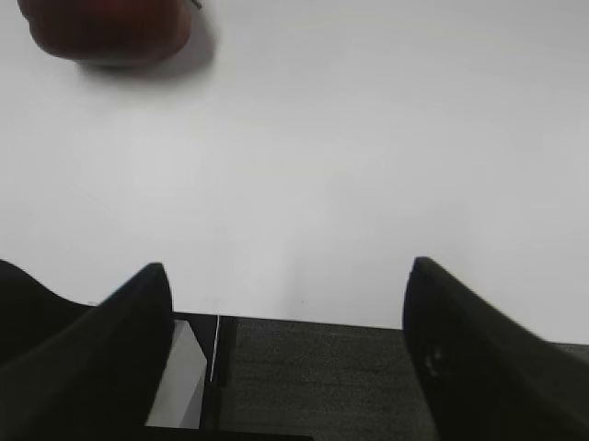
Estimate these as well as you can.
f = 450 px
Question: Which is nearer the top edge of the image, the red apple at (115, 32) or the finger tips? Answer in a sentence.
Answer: The red apple at (115, 32) is nearer the top of the image than the finger tips.

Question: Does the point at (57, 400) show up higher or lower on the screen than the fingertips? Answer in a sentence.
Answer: In the image, the point at (57, 400) appears lower than the fingertips.

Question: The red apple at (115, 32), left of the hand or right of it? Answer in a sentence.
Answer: To line up with the red apple at (115, 32), the gripper must shift left.

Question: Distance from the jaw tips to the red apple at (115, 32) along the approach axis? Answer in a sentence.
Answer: Ignoring sideways offset, the red apple at (115, 32) is ahead of the fingertips along the tool axis by 5.4 inches.

